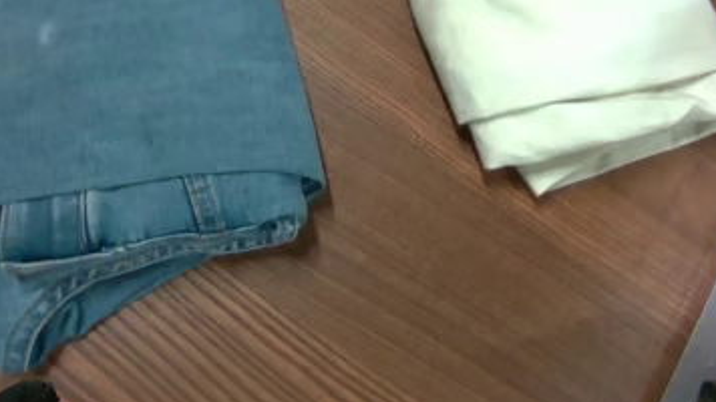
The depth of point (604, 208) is 0.387 m.
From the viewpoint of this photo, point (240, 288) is 0.352 m away.
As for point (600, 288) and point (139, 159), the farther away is point (600, 288).
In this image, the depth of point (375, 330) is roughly 0.357 m.
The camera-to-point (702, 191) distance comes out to 0.397 m.
